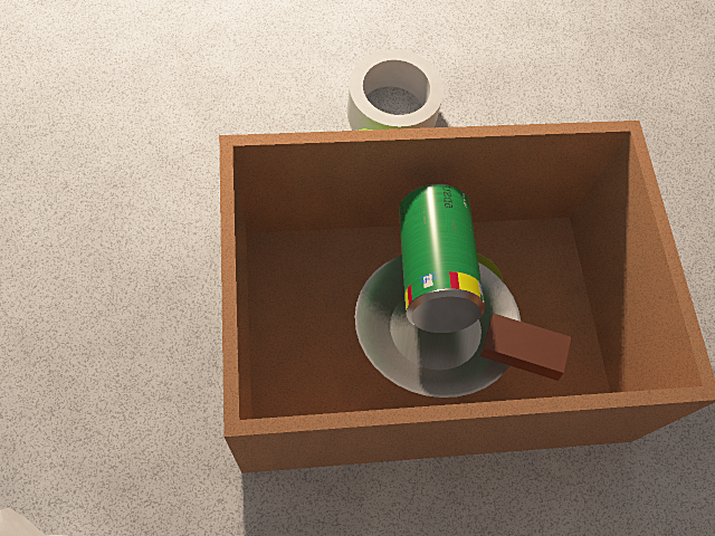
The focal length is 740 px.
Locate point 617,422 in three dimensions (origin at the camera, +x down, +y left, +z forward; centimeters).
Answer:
(13.0, -21.9, 62.1)

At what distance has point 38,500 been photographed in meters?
0.67

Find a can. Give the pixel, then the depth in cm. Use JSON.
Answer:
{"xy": [439, 259], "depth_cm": 61.2}

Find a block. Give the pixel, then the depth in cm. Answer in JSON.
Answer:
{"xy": [526, 346], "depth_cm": 62.8}

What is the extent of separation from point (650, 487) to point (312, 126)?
0.52 meters

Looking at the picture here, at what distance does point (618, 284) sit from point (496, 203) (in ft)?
0.49

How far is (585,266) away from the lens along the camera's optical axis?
784 millimetres

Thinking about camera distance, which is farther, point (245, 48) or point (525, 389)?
point (245, 48)

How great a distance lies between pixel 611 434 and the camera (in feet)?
2.22

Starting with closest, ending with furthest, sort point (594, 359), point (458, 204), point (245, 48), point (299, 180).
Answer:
point (458, 204) → point (299, 180) → point (594, 359) → point (245, 48)

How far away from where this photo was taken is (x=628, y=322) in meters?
0.69

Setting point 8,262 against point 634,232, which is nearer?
point 634,232

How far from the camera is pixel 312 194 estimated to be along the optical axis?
2.372 ft

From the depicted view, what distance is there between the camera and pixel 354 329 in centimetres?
75.0

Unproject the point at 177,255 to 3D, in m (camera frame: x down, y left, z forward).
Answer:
(-0.013, 0.189, 0.773)

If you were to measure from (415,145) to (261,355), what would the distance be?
256mm

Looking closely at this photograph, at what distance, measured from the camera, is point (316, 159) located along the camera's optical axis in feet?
2.18

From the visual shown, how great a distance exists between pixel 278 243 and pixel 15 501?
1.140 ft

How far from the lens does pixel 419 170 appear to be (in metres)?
0.70
